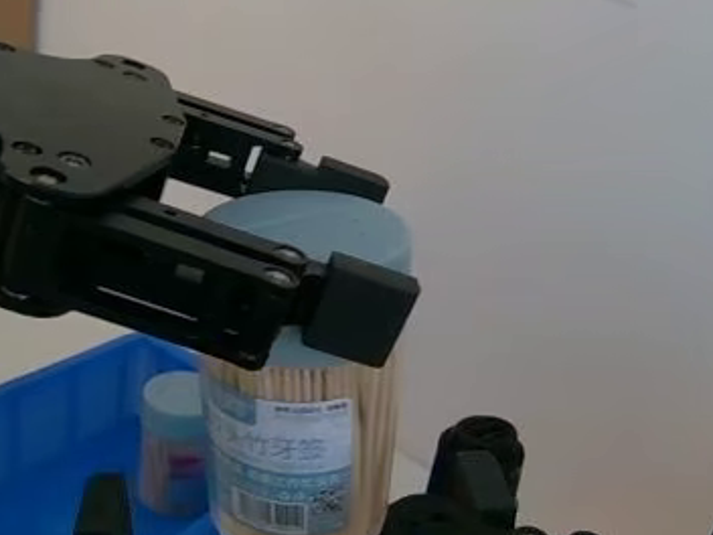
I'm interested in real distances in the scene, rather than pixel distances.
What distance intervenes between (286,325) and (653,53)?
1.177 ft

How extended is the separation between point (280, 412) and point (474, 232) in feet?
1.25

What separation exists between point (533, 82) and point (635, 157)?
7.4 cm

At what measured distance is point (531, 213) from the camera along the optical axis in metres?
0.51

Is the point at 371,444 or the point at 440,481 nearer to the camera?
the point at 371,444

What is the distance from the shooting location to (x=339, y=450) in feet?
0.58

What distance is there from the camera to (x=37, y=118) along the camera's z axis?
14.4cm

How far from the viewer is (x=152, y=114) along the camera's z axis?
0.17 meters

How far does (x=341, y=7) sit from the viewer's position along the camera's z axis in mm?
554

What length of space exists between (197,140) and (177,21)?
0.50m

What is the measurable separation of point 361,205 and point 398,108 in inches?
14.69

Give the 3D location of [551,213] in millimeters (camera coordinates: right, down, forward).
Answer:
(118, -33, 501)

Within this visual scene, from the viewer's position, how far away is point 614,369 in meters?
0.50

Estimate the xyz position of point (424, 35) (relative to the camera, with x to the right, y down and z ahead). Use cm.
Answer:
(4.4, -15.1, 52.2)

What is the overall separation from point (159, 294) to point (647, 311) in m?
0.40

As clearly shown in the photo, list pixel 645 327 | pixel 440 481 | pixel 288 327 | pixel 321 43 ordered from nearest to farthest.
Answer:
pixel 288 327, pixel 440 481, pixel 645 327, pixel 321 43

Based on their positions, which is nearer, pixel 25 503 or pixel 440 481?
pixel 440 481

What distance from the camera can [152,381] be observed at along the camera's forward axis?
1.596 feet

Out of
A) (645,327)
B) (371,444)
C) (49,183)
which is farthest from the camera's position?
(645,327)

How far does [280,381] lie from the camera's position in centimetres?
16.7

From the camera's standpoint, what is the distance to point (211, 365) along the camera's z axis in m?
0.17

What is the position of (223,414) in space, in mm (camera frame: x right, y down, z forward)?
(-30, 33, 178)

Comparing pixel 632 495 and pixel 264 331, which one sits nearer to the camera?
pixel 264 331
